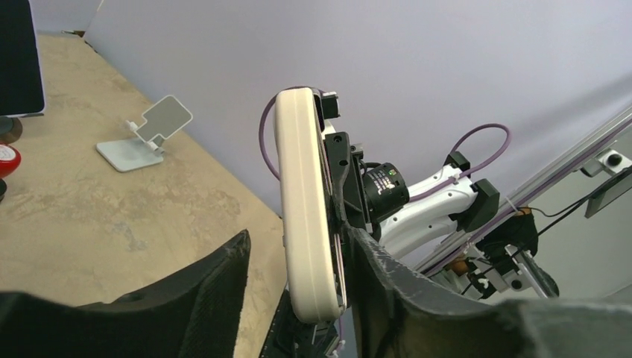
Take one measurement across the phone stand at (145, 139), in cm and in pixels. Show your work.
Physical size: about 15.7 cm
Endpoints: (112, 166), (185, 108)
Apparent size = sqrt((185 - 112)^2 + (166 - 108)^2) = 93 px
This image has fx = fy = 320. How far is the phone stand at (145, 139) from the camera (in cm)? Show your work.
Depth = focal length * physical size / apparent size = 320 * 15.7 / 93 = 54.0 cm
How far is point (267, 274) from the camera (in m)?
0.632
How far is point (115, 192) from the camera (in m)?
0.504
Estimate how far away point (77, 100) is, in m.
0.583
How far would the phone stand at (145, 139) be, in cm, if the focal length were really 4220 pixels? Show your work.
Depth = focal length * physical size / apparent size = 4220 * 15.7 / 93 = 712.4 cm
